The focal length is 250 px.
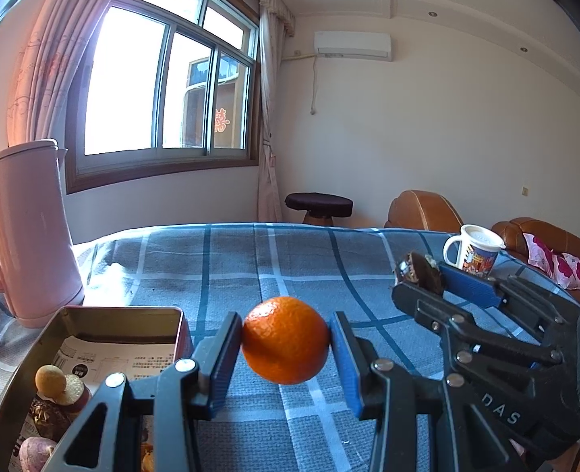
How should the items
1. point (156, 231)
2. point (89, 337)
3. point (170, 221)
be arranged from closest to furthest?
1. point (89, 337)
2. point (156, 231)
3. point (170, 221)

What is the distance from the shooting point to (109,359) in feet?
0.550

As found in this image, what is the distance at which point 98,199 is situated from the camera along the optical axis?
857mm

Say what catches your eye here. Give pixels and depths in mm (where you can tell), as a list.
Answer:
- open metal tin (123, 314): 189 mm
- pink kettle (30, 237)
- white printed mug (475, 251): 355 mm
- orange (286, 339): 101 mm
- dark fruit (419, 268): 138 mm

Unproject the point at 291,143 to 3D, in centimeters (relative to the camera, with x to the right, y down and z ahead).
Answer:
(1.8, -97.3, 247.9)

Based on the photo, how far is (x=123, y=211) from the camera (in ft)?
3.302

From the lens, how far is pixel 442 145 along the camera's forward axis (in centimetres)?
198.6

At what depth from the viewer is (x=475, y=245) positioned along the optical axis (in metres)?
0.351

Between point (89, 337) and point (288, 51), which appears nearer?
point (89, 337)

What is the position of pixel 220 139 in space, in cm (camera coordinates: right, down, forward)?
(-57.7, -82.2, 192.2)

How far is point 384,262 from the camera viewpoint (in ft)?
1.337

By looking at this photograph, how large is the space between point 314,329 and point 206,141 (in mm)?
1853

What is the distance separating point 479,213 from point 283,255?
2.593m

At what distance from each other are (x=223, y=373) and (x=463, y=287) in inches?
6.17

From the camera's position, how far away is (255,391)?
0.171 metres

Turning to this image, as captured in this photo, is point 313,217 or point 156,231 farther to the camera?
point 313,217

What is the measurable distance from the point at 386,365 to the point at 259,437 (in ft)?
0.412

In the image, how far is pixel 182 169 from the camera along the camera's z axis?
54.80 inches
